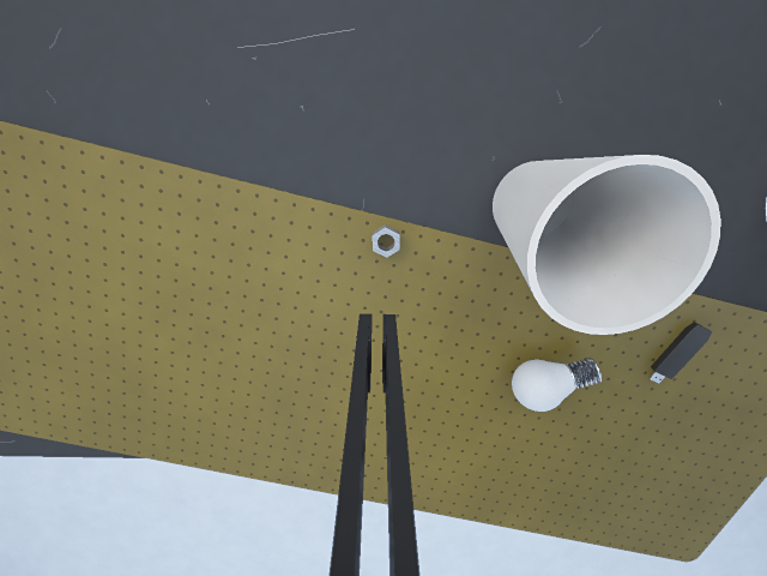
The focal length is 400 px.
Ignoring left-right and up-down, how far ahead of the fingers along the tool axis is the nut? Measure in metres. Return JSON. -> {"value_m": 0.112}
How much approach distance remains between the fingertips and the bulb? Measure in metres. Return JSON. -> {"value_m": 0.091}
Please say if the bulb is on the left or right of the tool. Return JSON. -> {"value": "right"}
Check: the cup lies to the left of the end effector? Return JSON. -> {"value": false}
